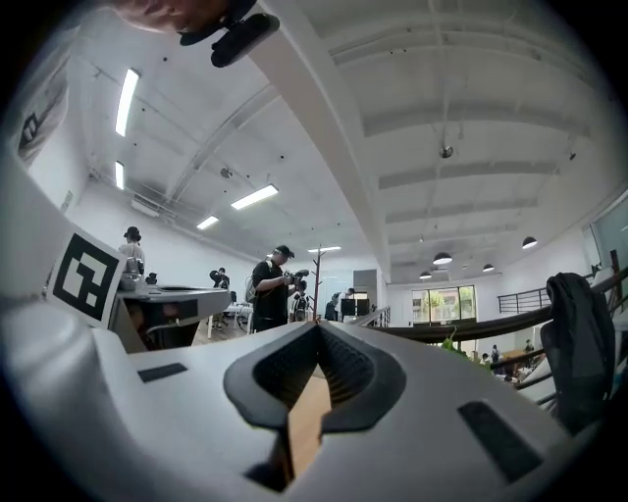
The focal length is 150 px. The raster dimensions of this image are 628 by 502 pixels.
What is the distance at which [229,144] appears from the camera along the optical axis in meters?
2.342

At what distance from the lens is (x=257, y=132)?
85.61 inches

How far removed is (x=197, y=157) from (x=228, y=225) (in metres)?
3.888

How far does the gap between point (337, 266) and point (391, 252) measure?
254.4 centimetres

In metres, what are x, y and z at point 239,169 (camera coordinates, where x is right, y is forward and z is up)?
(-1.760, 2.992, 1.871)

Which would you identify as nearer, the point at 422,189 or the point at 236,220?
the point at 422,189

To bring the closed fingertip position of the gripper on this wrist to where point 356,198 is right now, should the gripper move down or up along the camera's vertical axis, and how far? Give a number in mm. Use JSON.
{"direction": "up", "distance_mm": 581}

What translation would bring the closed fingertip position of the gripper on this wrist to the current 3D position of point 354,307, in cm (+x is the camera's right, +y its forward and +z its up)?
(118.2, 410.0, -169.3)

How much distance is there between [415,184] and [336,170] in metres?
3.014

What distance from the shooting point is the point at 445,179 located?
2.629 meters

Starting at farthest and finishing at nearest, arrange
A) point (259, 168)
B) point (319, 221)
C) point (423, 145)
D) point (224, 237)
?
point (224, 237), point (319, 221), point (259, 168), point (423, 145)

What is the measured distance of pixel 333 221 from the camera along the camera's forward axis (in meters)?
5.010

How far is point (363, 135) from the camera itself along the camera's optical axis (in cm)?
205.2

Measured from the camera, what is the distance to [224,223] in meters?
5.575

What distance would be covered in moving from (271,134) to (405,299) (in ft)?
26.746

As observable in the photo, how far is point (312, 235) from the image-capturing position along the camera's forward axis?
20.374ft

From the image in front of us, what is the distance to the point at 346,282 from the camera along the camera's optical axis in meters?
6.036

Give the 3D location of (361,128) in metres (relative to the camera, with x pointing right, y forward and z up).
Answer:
(0.753, 1.978, 1.974)

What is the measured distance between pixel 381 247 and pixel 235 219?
5.062m

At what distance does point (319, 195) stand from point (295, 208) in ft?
3.157

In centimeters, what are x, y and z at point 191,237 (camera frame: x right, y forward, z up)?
(-502.5, 499.9, 47.1)

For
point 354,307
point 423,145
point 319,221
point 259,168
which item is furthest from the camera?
point 319,221

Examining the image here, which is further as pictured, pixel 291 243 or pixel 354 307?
pixel 291 243

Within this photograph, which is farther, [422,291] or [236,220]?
[422,291]

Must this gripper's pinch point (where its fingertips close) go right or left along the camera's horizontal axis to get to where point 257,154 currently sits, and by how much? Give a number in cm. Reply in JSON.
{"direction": "left", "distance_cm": 118.4}

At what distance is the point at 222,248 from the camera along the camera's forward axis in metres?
5.949

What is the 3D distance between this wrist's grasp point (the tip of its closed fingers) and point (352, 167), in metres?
1.272
